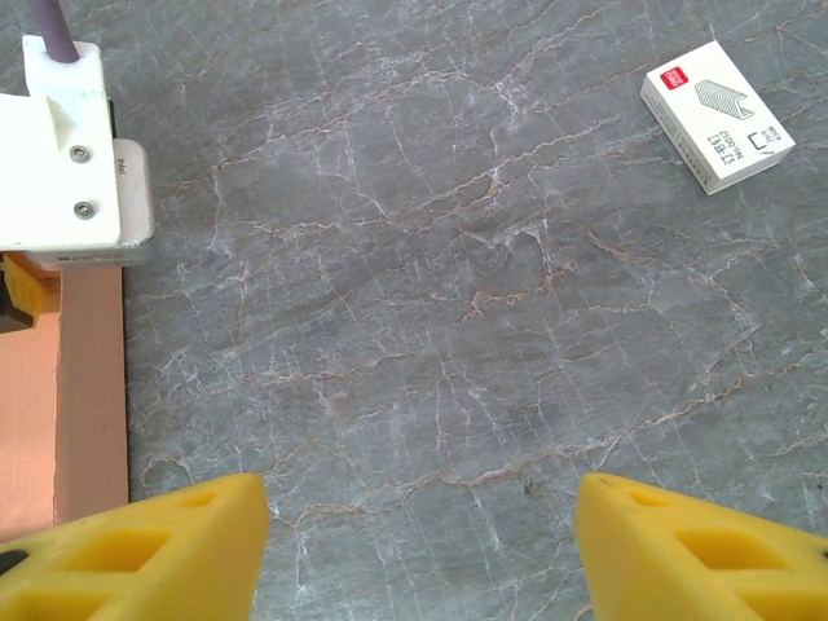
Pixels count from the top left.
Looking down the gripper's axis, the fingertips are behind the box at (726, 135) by 0.13 metres.
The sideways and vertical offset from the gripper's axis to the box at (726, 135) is 0.12 metres right and 0.05 metres up.
